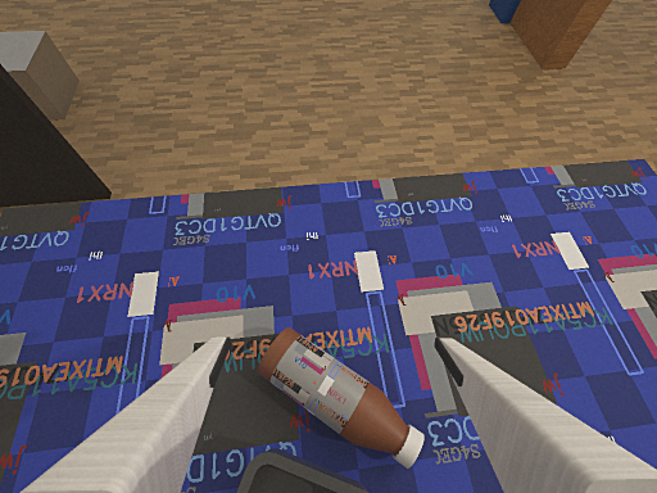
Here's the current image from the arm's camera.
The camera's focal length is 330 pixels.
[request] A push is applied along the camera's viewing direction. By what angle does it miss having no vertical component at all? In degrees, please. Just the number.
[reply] 61
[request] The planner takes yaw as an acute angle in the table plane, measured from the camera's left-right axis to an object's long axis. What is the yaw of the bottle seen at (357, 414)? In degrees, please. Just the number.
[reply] 33
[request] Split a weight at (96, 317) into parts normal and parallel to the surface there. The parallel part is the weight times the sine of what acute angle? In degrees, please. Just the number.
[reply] 0
